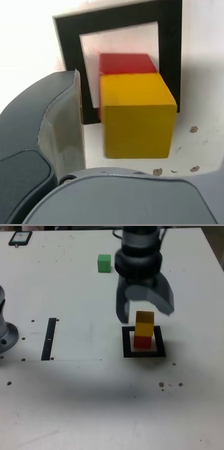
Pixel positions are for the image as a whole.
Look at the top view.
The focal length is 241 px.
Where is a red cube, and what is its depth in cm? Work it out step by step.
Pixel: (126, 63)
Endpoints: (99, 67), (150, 60)
Apparent span = √((150 - 99)² + (67 - 60)²) = 51 px
Physical span ≈ 4.0 cm
Depth = focal length × physical span / apparent span = 241 × 4.0 / 51 = 18.9 cm
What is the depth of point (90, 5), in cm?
18.3
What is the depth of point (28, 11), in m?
0.187
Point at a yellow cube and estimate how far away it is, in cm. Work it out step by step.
Pixel: (137, 114)
Endpoints: (101, 117), (175, 115)
Apparent span = √((175 - 101)² + (117 - 115)²) = 74 px
Physical span ≈ 4.1 cm
Depth = focal length × physical span / apparent span = 241 × 4.1 / 74 = 13.4 cm
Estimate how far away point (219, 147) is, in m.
0.244
